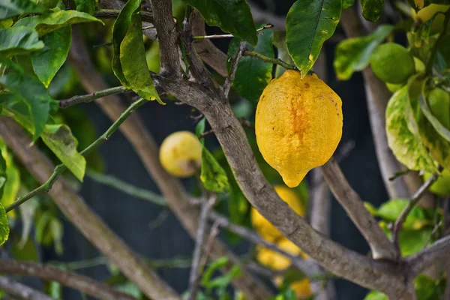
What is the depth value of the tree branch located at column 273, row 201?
84.3 centimetres
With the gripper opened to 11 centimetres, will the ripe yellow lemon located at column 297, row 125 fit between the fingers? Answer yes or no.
Yes
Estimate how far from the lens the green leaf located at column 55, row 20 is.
68.4 centimetres
